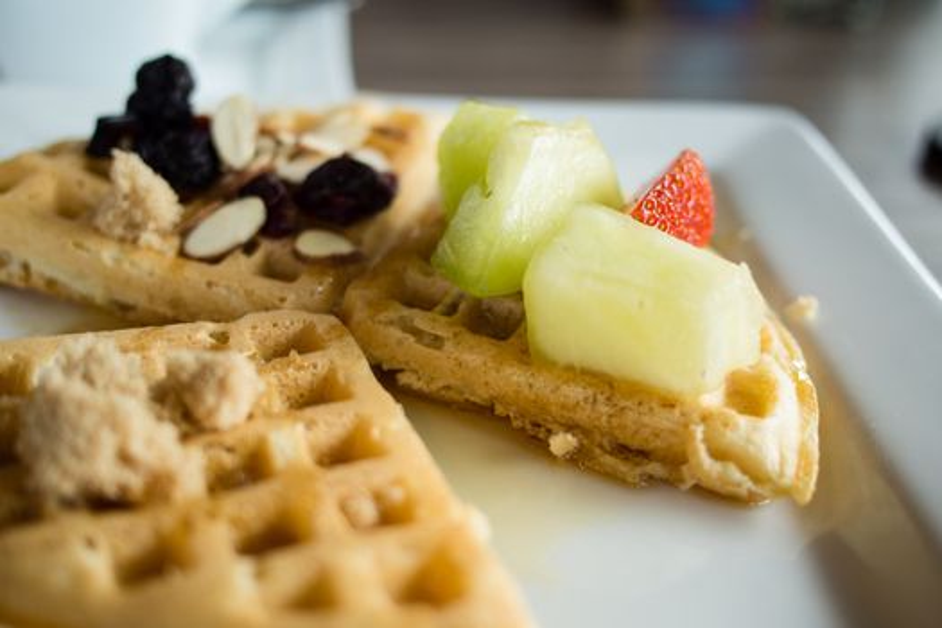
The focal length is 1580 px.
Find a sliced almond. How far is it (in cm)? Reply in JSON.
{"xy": [225, 228], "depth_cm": 30.1}
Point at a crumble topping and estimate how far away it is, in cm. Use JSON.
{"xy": [101, 433], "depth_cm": 22.8}
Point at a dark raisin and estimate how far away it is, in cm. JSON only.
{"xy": [345, 191], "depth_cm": 30.6}
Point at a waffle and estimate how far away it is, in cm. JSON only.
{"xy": [587, 404], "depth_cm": 26.7}
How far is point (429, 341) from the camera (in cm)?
28.0
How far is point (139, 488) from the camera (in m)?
0.231
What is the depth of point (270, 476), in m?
0.241
